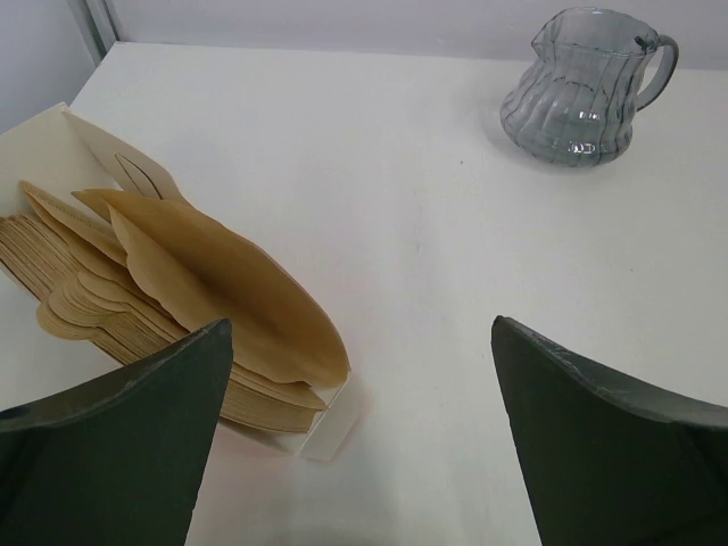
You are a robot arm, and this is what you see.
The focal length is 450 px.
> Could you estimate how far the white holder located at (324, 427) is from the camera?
In camera coordinates, the white holder located at (324, 427) has a depth of 22.6 cm.
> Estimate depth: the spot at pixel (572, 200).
Along the camera's viewing axis, the spot at pixel (572, 200) is 34.4 cm out.
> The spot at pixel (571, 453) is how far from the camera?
The camera is separated from the spot at pixel (571, 453) by 9.4 cm.
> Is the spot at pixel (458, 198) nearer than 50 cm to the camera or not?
Yes.
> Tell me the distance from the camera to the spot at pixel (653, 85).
From the viewpoint of this photo, the spot at pixel (653, 85) is 38.1 cm away.
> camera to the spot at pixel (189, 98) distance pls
Measured from the camera, the spot at pixel (189, 98) is 40.4 cm away.
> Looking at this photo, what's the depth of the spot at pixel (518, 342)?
The depth of the spot at pixel (518, 342) is 12.7 cm.
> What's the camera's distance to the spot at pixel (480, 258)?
The spot at pixel (480, 258) has a depth from the camera of 30.3 cm.
